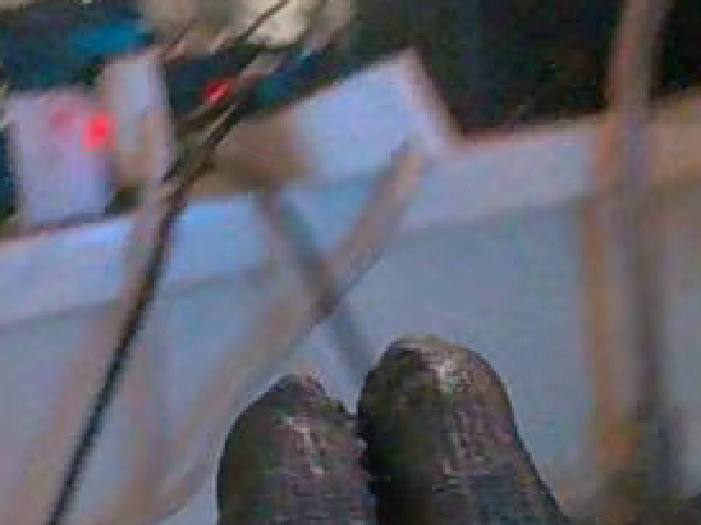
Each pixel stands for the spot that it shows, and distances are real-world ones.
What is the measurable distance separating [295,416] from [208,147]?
1.355 feet

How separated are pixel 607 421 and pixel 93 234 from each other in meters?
0.286

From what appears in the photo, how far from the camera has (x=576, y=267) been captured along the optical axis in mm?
551

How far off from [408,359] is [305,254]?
1.284ft

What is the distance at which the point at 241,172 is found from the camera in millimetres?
477

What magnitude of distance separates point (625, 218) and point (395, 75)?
0.132m

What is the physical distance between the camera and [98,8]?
1.661 feet

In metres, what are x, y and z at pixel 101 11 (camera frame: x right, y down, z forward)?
(-0.122, -0.121, 0.506)

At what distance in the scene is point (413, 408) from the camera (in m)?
0.087

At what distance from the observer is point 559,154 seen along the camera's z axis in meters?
0.521

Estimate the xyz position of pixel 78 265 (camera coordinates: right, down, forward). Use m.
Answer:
(-0.121, 0.002, 0.453)

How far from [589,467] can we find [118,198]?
0.940ft

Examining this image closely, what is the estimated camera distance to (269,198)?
0.476m

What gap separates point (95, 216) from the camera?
49.0 centimetres

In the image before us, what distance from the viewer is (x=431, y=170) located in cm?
49.8

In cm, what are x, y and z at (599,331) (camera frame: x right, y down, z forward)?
(13.1, 3.9, 55.5)

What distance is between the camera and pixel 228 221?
1.557ft
